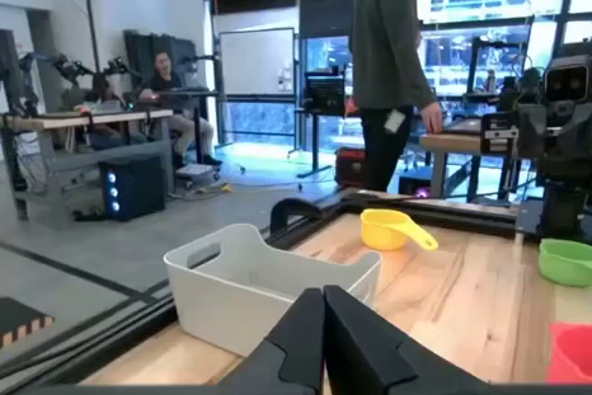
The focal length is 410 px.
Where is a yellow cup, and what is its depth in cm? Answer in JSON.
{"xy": [389, 227], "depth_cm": 62.3}
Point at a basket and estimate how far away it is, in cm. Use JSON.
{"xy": [236, 291], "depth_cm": 36.1}
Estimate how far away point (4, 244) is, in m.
3.04
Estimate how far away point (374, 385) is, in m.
0.06
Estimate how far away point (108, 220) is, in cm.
357.3
